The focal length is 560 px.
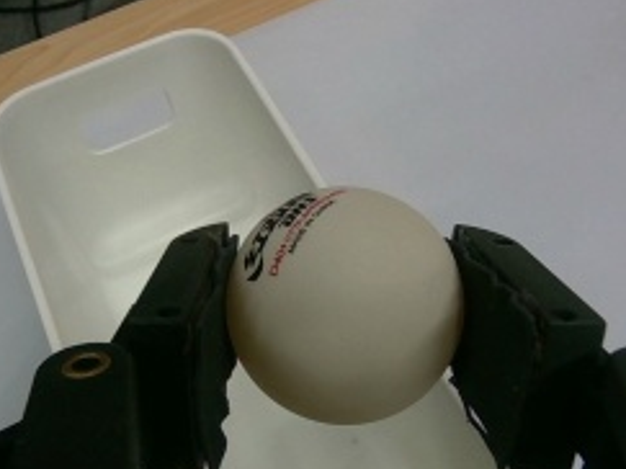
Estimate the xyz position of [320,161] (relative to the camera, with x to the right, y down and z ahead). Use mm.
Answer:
(4, -40, 306)

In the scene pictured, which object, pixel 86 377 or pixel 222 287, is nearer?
pixel 86 377

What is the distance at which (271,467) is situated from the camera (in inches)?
8.87

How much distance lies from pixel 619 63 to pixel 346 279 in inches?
12.75

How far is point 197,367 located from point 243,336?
0.015m

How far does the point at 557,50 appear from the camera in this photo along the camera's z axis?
1.124ft

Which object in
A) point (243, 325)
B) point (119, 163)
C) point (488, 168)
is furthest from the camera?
point (488, 168)

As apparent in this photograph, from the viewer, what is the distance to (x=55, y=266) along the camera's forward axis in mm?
201

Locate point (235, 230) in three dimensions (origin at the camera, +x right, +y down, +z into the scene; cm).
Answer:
(-4.0, -0.2, 28.4)

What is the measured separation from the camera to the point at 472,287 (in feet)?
0.296

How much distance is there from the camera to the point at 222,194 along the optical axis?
0.939ft

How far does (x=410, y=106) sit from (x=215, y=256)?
0.827ft

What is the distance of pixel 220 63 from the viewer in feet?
0.738

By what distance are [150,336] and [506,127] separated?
0.925ft

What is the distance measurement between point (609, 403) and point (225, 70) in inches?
7.62

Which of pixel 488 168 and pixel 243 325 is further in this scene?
pixel 488 168

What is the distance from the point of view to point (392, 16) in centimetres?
36.3

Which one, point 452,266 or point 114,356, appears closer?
point 114,356

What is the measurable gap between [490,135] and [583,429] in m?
0.256

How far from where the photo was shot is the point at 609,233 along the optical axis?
0.277m

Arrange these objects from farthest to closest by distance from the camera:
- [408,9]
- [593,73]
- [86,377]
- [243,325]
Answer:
[408,9] → [593,73] → [243,325] → [86,377]

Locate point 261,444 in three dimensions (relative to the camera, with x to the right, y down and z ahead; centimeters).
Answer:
(-2.2, 8.8, 23.0)

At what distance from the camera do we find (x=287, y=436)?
23.1 centimetres
